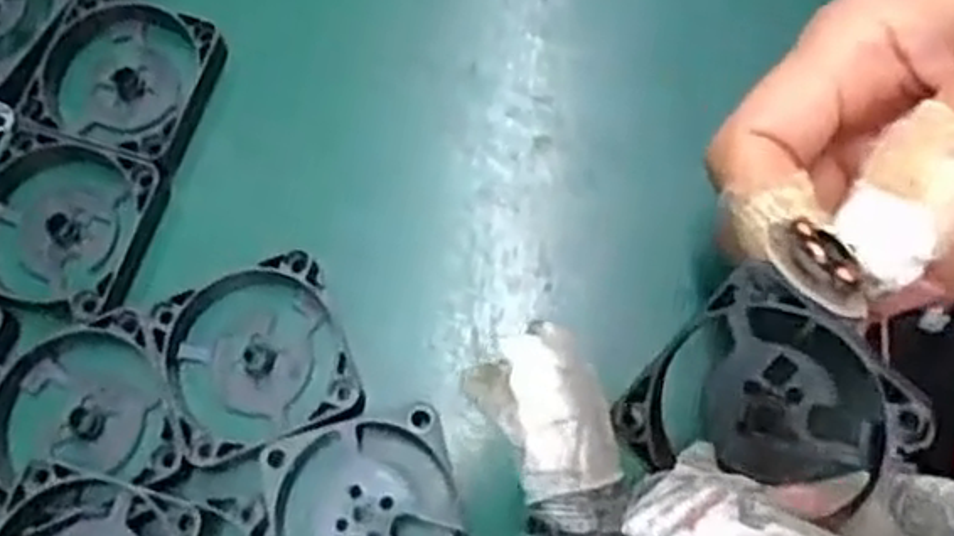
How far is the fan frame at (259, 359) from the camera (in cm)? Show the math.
Edges: (172, 395), (343, 330)
Physical size ≈ 4.2 cm
Size in pixels = √((343 − 172)² + (395 − 330)²) = 183 px
Focal length ≈ 1120 px
Distance from the camera = focal length × physical size / size in pixels = 1120 × 4.2 / 183 = 25.7 cm
